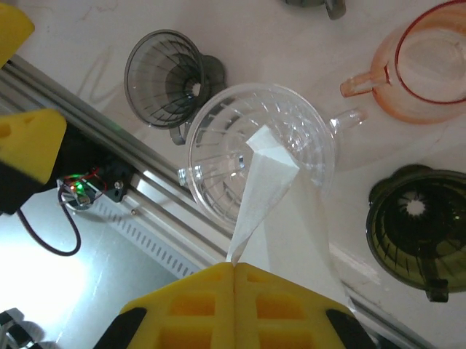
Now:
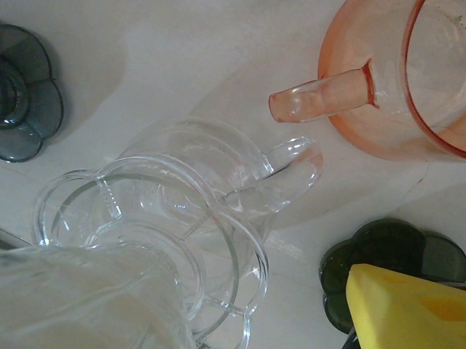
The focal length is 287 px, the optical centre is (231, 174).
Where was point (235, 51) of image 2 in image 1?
[323, 65]
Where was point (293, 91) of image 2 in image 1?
[351, 78]
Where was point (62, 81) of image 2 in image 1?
[226, 83]
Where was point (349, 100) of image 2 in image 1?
[377, 81]
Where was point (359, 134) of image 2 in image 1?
[395, 110]
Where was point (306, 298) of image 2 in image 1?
[360, 219]
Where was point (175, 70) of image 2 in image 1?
[288, 76]
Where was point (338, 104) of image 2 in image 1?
[371, 83]
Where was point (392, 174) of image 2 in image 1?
[418, 136]
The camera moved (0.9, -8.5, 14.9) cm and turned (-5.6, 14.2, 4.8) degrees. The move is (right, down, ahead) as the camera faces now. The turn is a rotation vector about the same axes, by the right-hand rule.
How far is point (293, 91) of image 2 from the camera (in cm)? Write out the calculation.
Match in image 1: (351, 78)
Lens distortion: small
Without the rotation = (351, 78) rotated by (5.6, -14.2, -4.8) degrees = (268, 46)
Shift in y = 46 - 91 = -45 px
Pixels from centre = 46 - 174 = -128 px
Depth = (focal length * move down - pixels from centre * move ahead) / shift = (287 * (-8.5) - (-128) * 14.9) / (-45) = (-2439.5 - (-1907.2)) / (-45) = -532.3 / (-45) = 11.8 cm
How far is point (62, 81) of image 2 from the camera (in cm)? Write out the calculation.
Match in image 1: (226, 83)
Lens distortion: small
Without the rotation = (226, 83) rotated by (5.6, -14.2, -4.8) degrees = (142, 50)
Shift in x = 142 - 62 = 80 px
Pixels from centre = 142 - 231 = -89 px
Depth = (focal length * move right - pixels from centre * move ahead) / shift = (287 * 0.9 - (-89) * 14.9) / 80 = (258.3 - (-1326.1)) / 80 = 1584.4 / 80 = 19.8 cm
